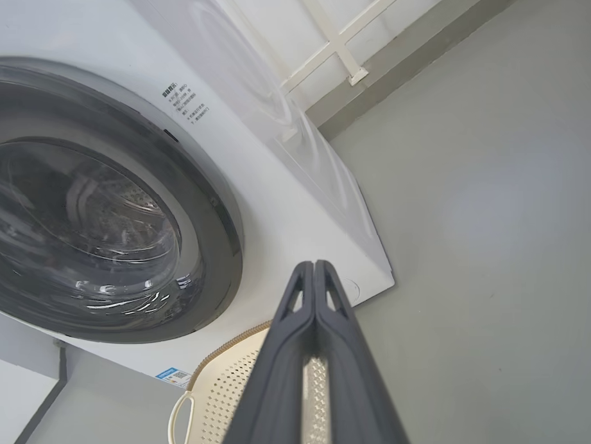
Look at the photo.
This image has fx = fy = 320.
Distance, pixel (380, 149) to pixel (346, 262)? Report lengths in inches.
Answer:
19.8 in
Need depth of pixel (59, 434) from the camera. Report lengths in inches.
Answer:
44.9 in
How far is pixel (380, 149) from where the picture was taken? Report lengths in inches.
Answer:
35.6 in
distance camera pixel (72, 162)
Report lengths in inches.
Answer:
15.5 in
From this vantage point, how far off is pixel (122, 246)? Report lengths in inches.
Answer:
19.8 in
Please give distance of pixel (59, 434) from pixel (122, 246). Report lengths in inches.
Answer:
44.8 in
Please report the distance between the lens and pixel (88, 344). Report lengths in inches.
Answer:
24.0 in
